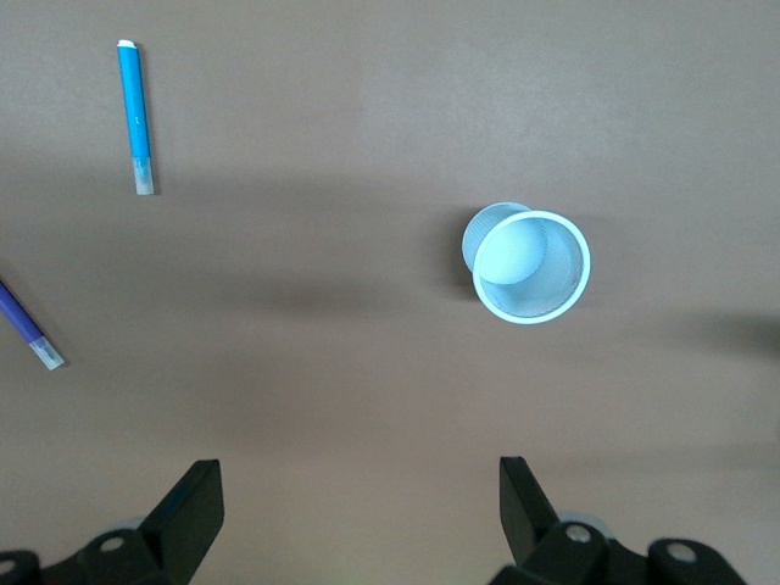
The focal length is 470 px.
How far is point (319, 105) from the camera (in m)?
0.423
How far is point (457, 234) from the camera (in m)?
0.453
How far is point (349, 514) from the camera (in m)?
0.557
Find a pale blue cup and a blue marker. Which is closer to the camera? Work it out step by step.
Pale blue cup: pixel (527, 256), depth ~ 45.2 cm
Blue marker: pixel (126, 49), depth ~ 40.4 cm
Comparison: 40.4 < 45.2
Answer: blue marker
